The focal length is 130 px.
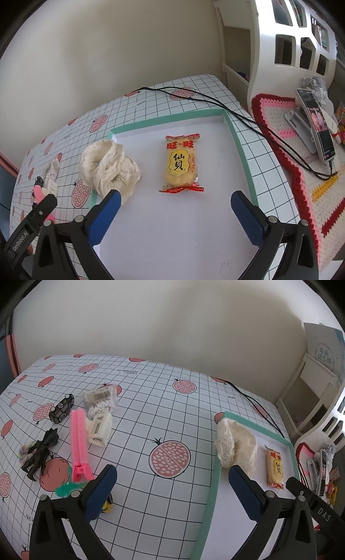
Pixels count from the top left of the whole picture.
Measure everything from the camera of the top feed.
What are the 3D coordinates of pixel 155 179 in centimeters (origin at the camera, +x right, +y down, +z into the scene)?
(-3.0, 4.2, 19.8)

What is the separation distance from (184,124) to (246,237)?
21.5 centimetres

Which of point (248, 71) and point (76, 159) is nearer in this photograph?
point (76, 159)

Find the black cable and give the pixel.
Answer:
(215, 103)

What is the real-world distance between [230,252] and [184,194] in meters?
0.103

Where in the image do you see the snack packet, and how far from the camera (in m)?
(181, 163), 0.175 m

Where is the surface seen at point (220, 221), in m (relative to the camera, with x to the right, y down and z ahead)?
(0.058, 0.089, 0.145)

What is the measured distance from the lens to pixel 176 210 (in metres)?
0.166

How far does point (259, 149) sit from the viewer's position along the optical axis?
191mm

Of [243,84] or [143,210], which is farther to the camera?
[243,84]

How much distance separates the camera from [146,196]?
18.5cm

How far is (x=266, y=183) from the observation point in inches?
6.22

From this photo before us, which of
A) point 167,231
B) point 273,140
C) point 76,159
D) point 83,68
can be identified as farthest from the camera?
point 83,68

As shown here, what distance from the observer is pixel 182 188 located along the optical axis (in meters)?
0.162

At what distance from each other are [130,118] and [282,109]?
14.75 inches

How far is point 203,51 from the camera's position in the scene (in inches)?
14.79

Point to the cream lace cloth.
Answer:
(109, 165)

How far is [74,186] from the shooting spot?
228 millimetres

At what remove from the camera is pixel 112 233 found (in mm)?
159

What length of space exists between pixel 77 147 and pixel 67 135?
139 millimetres
